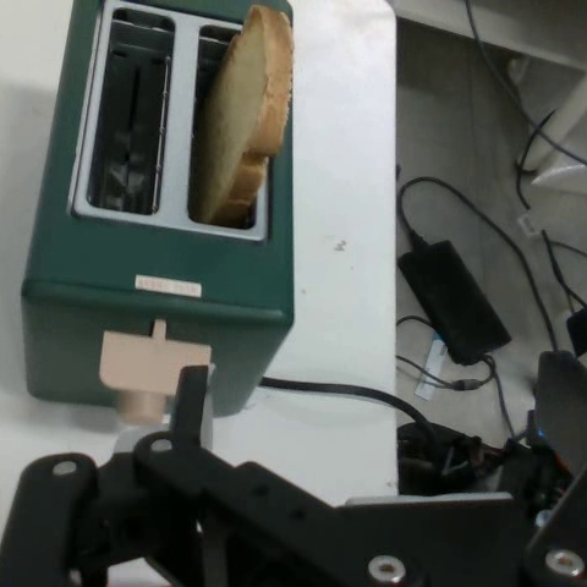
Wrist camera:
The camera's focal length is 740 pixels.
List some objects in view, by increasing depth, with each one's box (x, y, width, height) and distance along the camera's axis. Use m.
green toaster: [22, 0, 272, 416]; 0.341 m
bread slice: [191, 6, 101, 220]; 0.374 m
black power adapter: [397, 240, 114, 126]; 1.231 m

